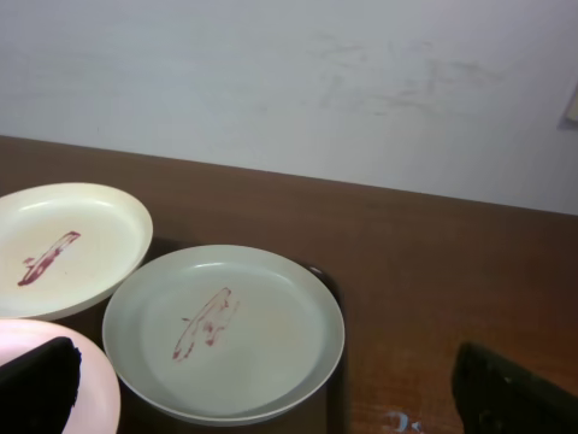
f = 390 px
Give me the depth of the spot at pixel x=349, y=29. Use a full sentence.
The camera sees the spot at pixel x=349, y=29 at a depth of 531 millimetres.
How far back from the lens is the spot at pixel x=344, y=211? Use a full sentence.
The spot at pixel x=344, y=211 has a depth from the camera of 545 millimetres.
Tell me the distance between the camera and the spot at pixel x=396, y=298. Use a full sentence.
The distance between the lens and the spot at pixel x=396, y=298 is 397 millimetres.
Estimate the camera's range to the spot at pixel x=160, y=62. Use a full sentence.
The spot at pixel x=160, y=62 has a depth from the camera of 562 millimetres.
